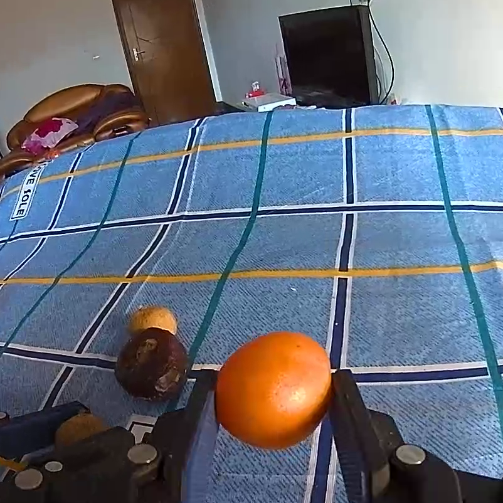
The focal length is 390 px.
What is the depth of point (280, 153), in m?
0.334
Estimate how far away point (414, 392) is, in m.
0.161
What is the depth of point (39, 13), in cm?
273.8
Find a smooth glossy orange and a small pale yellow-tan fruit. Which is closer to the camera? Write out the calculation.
Smooth glossy orange: pixel (272, 391), depth ≈ 10.2 cm
Small pale yellow-tan fruit: pixel (147, 317), depth ≈ 20.3 cm
Compare the depths: 10.2 < 20.3
Closer to the camera: smooth glossy orange
